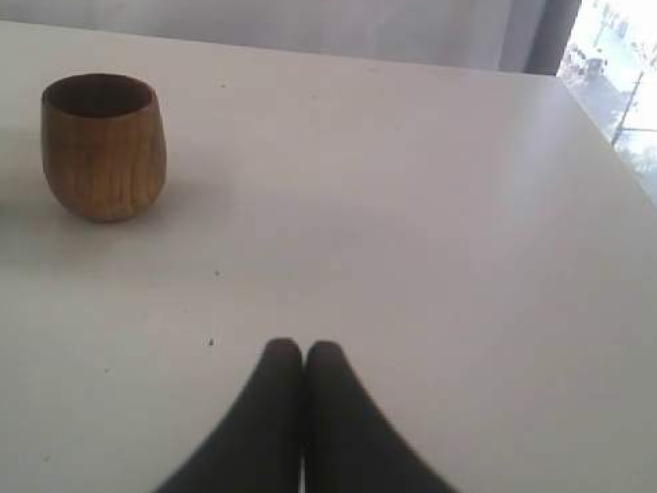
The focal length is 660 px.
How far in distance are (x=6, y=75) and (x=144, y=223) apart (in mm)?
281

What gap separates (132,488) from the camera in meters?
0.292

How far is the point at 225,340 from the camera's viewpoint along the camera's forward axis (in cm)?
37.1

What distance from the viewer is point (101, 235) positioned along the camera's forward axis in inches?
17.10

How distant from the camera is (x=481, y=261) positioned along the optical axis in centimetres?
46.5

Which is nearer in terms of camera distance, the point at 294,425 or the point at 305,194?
the point at 294,425

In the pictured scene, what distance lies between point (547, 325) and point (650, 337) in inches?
2.51

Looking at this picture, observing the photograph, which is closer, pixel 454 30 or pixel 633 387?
pixel 633 387

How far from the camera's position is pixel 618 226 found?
1.723 ft

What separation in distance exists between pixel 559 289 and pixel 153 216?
11.01 inches

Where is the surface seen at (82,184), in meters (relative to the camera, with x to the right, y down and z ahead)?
(-0.158, -0.040, 0.418)

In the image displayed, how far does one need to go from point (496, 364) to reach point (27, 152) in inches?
14.89

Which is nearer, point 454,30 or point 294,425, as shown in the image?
point 294,425

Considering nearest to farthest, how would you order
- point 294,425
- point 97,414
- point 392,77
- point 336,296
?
point 294,425
point 97,414
point 336,296
point 392,77

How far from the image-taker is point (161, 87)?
0.634 m

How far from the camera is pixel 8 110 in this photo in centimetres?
55.7

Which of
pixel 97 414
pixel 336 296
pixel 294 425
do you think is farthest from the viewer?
pixel 336 296

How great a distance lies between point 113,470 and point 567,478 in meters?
0.213

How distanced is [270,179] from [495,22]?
0.422 meters

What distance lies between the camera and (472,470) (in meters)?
0.325

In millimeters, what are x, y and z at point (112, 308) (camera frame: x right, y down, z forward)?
(-125, 36, 380)

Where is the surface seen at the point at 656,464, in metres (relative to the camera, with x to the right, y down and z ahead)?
(0.162, 0.108, 0.343)

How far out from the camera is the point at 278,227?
1.531 ft
